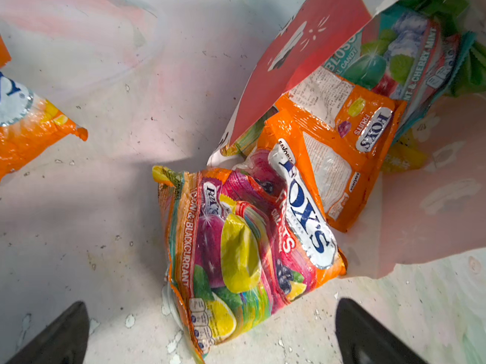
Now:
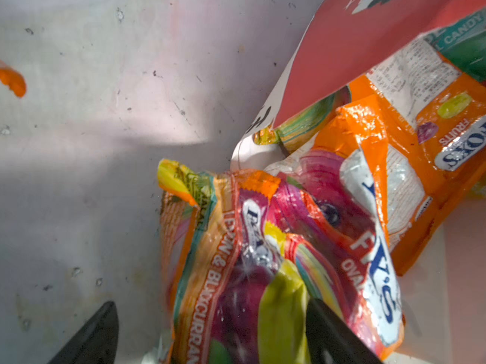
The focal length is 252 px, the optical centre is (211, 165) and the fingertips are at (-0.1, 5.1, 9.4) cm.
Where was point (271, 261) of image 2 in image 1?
[220, 212]
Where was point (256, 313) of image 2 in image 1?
[219, 246]
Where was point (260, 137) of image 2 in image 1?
[226, 150]
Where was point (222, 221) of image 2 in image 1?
[189, 192]
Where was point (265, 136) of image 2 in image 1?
[229, 149]
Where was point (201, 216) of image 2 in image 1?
[177, 192]
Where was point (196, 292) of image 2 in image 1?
[182, 237]
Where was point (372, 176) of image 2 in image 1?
[290, 159]
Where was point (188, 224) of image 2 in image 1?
[171, 197]
